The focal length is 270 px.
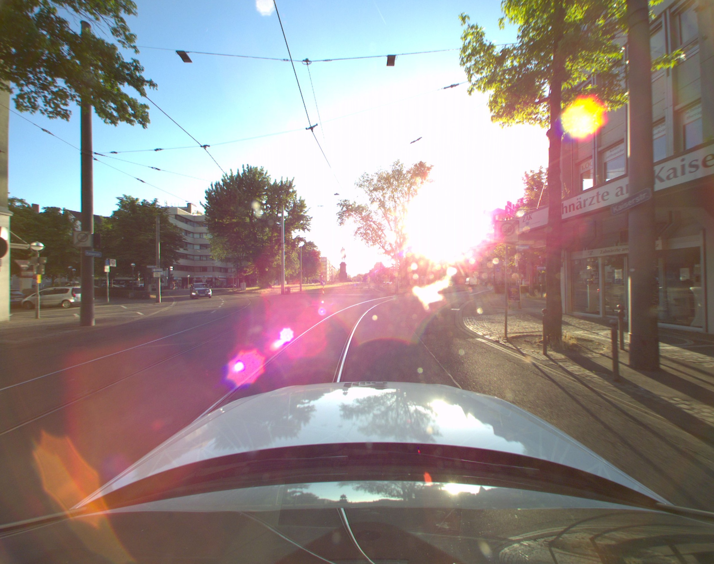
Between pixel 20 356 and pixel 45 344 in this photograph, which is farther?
pixel 45 344

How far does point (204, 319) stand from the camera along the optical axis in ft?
37.7

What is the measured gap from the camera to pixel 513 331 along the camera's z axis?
8.01 m

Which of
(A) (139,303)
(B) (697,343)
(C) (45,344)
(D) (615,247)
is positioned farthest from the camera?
(A) (139,303)

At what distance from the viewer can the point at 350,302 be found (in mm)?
20370

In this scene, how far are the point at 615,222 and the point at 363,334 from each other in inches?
392

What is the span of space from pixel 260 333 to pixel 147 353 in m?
2.72

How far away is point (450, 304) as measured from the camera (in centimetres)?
1750

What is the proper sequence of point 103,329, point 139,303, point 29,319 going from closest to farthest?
point 103,329, point 29,319, point 139,303

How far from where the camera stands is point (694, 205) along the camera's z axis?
648 cm

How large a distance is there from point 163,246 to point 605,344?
137 ft

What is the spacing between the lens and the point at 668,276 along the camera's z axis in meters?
11.9

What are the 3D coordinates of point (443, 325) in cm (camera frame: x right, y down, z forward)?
(287, 158, 942)

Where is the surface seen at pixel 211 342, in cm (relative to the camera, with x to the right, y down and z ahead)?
(-390, 158, 692)

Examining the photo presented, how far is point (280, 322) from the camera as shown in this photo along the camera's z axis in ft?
33.4

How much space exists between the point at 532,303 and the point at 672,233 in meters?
11.0

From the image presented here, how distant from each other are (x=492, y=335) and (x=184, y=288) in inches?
3617

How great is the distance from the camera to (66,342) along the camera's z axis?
7.61 meters

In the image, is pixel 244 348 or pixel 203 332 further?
pixel 203 332

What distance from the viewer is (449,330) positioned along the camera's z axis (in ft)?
27.6

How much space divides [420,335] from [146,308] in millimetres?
20072

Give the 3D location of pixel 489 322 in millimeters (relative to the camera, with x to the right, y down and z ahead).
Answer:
(4686, 1513, 9817)

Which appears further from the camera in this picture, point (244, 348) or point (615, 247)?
point (615, 247)
